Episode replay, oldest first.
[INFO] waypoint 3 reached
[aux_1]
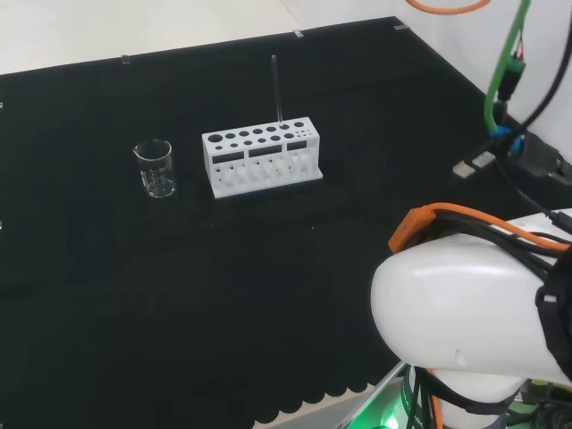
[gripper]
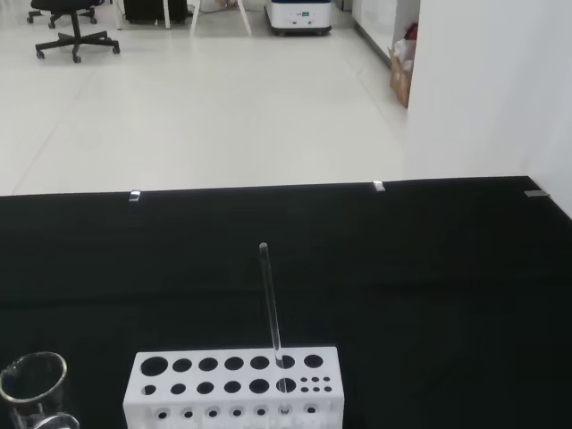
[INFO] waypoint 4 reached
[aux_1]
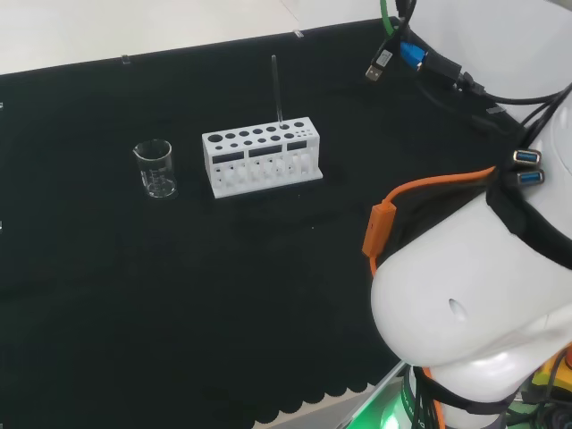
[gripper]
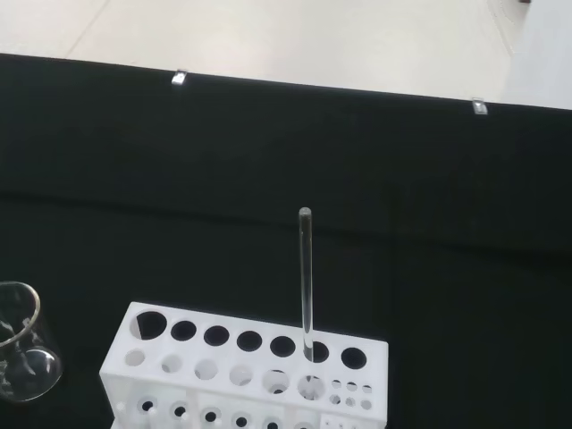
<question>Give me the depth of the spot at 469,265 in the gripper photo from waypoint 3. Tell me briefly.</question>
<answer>It's about 903 millimeters away.</answer>
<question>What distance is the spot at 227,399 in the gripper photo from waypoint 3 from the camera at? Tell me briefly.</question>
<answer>I'd estimate 566 millimeters.</answer>
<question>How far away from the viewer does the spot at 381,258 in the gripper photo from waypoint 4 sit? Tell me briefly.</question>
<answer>It's 647 millimeters away.</answer>
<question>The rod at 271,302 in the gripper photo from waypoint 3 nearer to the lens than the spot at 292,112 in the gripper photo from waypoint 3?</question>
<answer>yes</answer>
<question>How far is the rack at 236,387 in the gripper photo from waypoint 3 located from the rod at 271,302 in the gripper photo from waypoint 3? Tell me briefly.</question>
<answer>My estimate is 106 millimeters.</answer>
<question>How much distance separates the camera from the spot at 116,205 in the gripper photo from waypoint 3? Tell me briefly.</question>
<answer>1059 millimeters from the camera.</answer>
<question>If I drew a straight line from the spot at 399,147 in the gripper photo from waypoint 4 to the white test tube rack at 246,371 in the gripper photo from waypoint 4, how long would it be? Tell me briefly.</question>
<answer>Roughly 472 millimeters in a straight line.</answer>
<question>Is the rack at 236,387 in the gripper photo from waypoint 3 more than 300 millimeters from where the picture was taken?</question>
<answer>yes</answer>
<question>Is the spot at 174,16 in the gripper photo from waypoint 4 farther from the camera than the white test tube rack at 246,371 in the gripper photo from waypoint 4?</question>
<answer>yes</answer>
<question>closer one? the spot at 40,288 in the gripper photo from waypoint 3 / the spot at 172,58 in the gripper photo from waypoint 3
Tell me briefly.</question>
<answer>The spot at 40,288 in the gripper photo from waypoint 3 is in front.</answer>
